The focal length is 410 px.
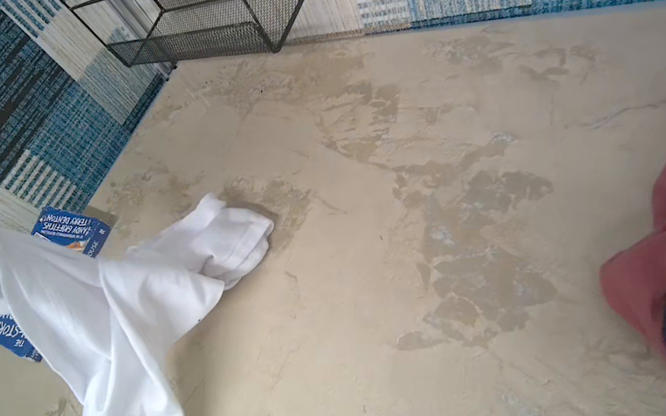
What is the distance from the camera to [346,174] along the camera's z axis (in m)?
0.446

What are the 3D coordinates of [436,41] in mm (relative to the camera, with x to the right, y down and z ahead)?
(113, -177, 496)

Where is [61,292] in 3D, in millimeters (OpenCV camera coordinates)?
(-199, 58, 272)

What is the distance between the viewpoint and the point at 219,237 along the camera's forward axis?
1.423ft

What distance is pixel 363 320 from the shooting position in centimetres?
35.5

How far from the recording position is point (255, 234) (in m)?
0.435

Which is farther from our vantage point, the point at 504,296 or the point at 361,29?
the point at 361,29

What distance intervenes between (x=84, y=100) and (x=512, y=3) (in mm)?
671

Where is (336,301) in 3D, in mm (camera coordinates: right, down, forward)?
(1, 80, 374)

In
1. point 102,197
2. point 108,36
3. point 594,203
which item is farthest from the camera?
point 108,36

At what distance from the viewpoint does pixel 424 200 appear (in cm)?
39.4

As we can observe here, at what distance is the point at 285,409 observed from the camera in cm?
34.0

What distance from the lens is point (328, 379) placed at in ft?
1.114

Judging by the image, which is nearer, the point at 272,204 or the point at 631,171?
the point at 631,171

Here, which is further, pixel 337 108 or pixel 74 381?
pixel 337 108

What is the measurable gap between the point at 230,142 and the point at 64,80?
356 millimetres

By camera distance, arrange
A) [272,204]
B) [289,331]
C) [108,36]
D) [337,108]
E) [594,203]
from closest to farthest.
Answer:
1. [594,203]
2. [289,331]
3. [272,204]
4. [337,108]
5. [108,36]

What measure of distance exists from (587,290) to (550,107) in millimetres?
161

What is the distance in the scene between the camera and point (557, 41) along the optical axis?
1.412ft

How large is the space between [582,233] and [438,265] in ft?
0.332

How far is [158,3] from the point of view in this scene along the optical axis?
2.179 feet

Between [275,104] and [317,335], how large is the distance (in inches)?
12.54

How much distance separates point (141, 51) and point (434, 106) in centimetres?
47.5
